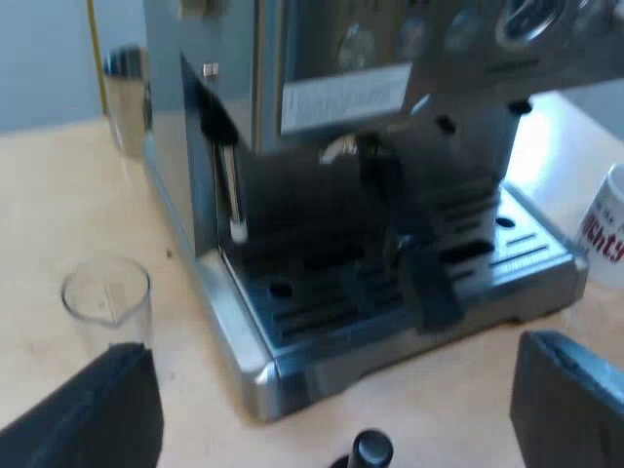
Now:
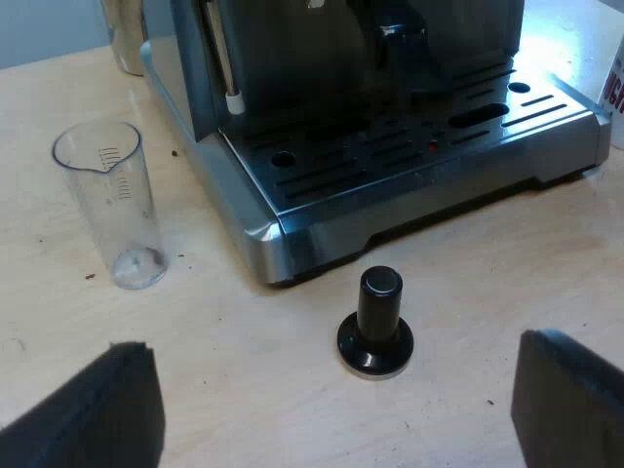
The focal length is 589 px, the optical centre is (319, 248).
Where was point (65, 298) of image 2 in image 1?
hidden
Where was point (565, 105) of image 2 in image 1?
[548, 246]
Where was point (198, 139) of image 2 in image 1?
[198, 256]
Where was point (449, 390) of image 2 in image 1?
out of view
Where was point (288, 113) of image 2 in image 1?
[287, 235]
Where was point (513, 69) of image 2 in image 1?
[500, 199]
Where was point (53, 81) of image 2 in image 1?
[47, 157]
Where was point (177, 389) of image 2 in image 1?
out of view
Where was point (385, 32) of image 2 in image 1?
[400, 243]
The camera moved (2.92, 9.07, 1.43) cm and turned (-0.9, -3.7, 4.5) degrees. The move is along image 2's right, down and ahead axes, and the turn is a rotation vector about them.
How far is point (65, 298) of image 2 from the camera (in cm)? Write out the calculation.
Match in image 1: hidden, so can't triangulate
Estimated depth ≈ 42.0 cm
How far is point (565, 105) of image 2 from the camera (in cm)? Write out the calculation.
Match in image 1: (548, 246)
Lens distortion: small
Corrected for the turn = (548, 246) rotated by (0.9, 3.7, -4.5) degrees = (592, 217)
Disparity in y = 217 − 105 = 112 px
Pixels from centre = 217 − 248 = -31 px
Depth = (focal length × move down − pixels from centre × move ahead) / disparity = (589 × 9.07 − (-31) × 1.43) / 112 = (5342.23 − (-44.33)) / 112 = 5386.56 / 112 = 48.1 cm
